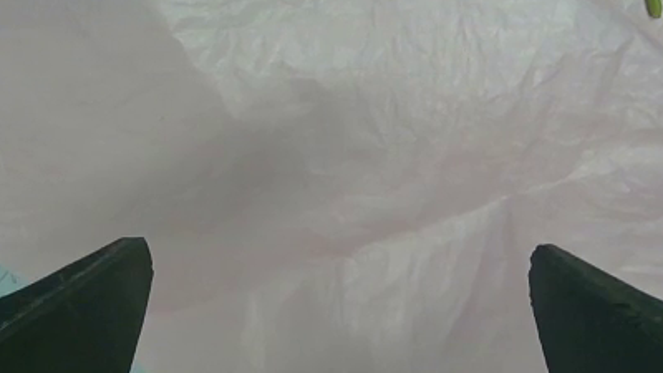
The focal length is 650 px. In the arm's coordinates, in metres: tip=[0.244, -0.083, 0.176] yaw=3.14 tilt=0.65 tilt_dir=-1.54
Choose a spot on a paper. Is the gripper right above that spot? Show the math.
Paper: at (310, 30)
Spot straight below the gripper: (351, 140)
Error right in the picture ~ -0.018 m
Error up in the picture ~ 0.049 m
Picture right, in the arm's axes = (cos(yaw), sin(yaw)) = (cos(3.14), sin(3.14)) = (-1.000, 0.002)
Picture up, in the arm's axes = (-sin(yaw), cos(yaw)) = (-0.002, -1.000)
Move = error right * picture right + error up * picture up = -0.018 * (-1.000, 0.002) + 0.049 * (-0.002, -1.000) = (0.018, -0.049) m
New position = tip + move = (0.244, -0.083) + (0.018, -0.049) = (0.262, -0.132) m
Distance to move = sqrt(0.018**2 + (-0.049)**2) = 0.052 m
Lined up (within 0.02 m)? 0.052 >= 0.02, so no
